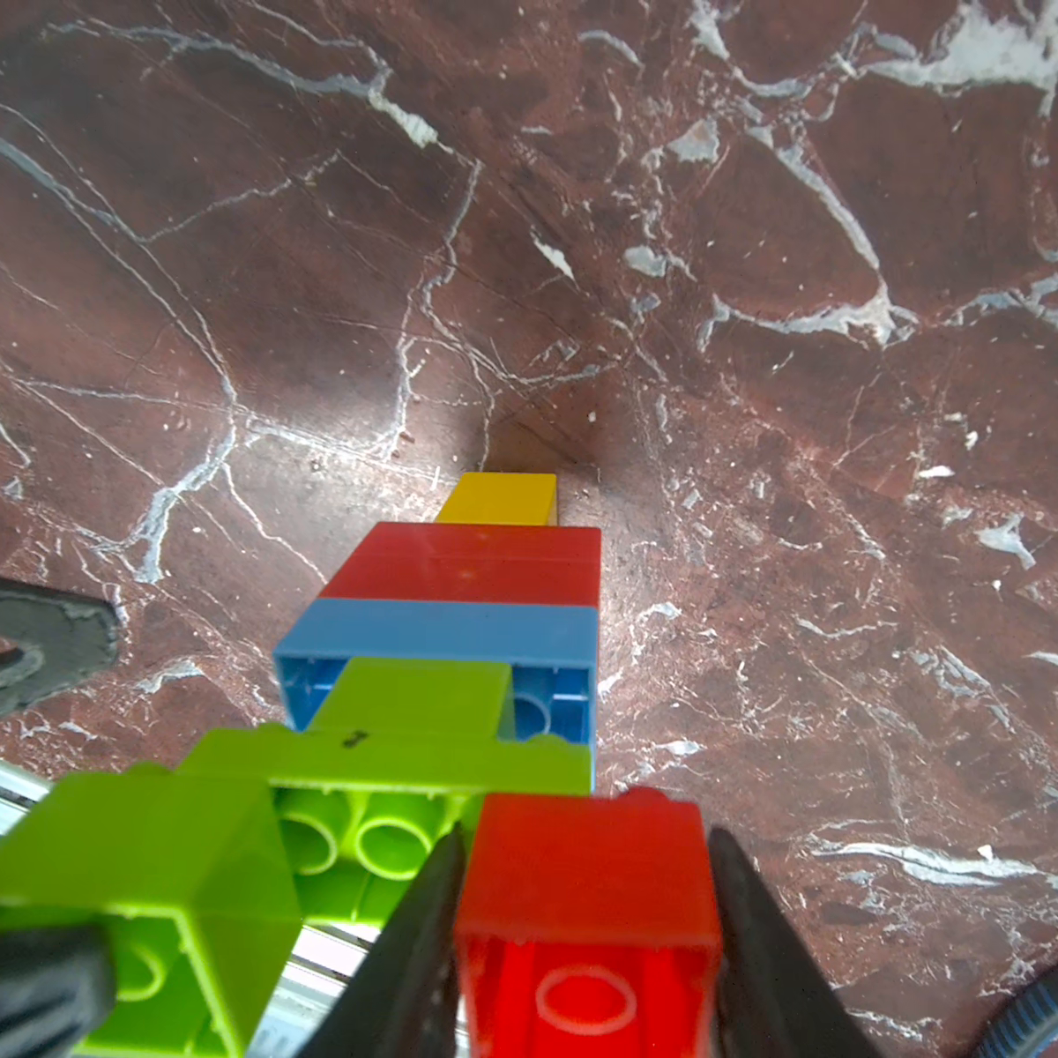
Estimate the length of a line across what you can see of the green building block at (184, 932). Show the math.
Actual span: about 4.2 cm
Edges: (52, 789), (261, 1014)
Apparent span = sqrt((261 - 52)^2 + (1014 - 789)^2) = 307 px
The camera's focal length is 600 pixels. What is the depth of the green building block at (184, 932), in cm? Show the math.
Distance from the camera = focal length * actual span / apparent span = 600 * 4.2 / 307 = 8.2 cm
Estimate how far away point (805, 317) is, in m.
0.19
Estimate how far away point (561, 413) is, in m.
0.20
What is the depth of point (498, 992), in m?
0.07
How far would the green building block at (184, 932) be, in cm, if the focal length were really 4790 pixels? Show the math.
Distance from the camera = focal length * actual span / apparent span = 4790 * 4.2 / 307 = 65.5 cm
